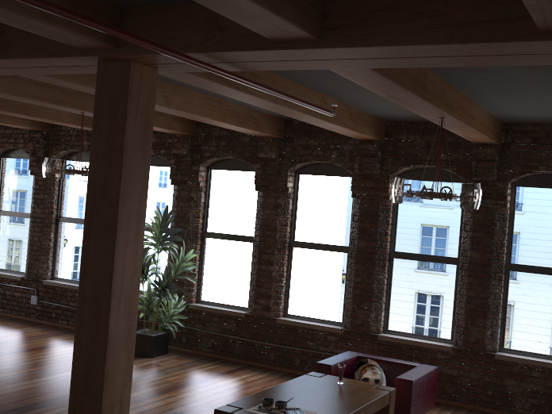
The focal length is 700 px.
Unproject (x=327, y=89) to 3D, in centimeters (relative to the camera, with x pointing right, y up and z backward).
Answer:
(51, 117, -693)

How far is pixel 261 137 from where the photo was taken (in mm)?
9538

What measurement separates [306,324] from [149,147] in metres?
4.97

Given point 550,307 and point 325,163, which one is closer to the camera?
point 550,307

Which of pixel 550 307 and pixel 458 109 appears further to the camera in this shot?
pixel 550 307

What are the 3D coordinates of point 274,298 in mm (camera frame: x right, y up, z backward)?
(-24, -1250, -9614)

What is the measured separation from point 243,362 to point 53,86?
441 centimetres

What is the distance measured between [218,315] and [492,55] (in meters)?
7.03

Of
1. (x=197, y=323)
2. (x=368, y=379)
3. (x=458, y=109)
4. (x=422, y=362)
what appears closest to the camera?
(x=458, y=109)

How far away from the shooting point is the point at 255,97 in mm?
6122

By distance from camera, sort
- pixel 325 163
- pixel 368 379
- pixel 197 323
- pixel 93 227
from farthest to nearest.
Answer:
pixel 197 323 > pixel 325 163 > pixel 368 379 > pixel 93 227

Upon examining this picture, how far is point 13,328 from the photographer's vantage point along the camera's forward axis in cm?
1103

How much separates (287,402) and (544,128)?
4.38 meters

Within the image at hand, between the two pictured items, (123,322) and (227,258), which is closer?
(123,322)

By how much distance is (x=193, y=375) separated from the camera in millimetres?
8882

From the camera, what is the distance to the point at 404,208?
8.93 meters

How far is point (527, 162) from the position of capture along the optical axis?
7.97 metres

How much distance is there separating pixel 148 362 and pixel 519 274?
16.1 feet

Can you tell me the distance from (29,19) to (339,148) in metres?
5.59

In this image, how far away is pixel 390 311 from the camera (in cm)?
894

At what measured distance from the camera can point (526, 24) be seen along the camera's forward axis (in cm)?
334

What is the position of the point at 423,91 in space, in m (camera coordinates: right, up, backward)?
(1.17, 0.91, -5.51)

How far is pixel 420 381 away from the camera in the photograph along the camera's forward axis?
23.2 ft
